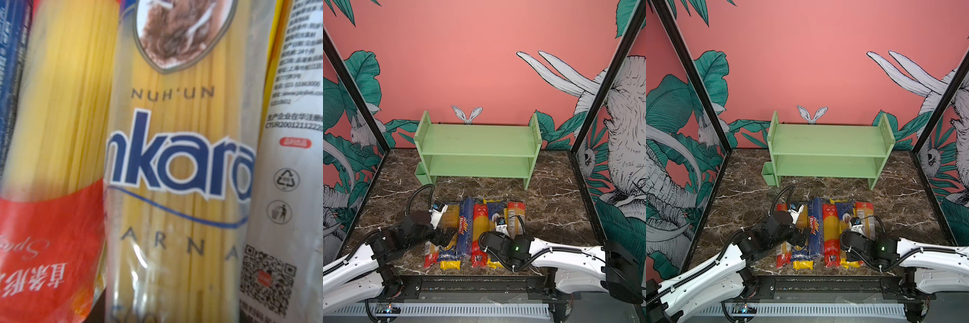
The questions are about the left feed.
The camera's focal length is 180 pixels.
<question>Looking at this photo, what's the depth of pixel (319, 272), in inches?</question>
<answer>Around 3.0 inches.</answer>
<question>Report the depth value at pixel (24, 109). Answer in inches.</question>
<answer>Around 4.1 inches.</answer>
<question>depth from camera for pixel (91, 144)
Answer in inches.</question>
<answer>Around 4.1 inches.</answer>
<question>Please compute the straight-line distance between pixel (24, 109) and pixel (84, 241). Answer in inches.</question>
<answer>Around 3.1 inches.</answer>
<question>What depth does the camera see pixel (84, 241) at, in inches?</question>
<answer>Around 4.1 inches.</answer>
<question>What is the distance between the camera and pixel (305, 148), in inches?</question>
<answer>Around 3.4 inches.</answer>
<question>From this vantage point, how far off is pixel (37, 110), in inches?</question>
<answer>Around 4.1 inches.</answer>
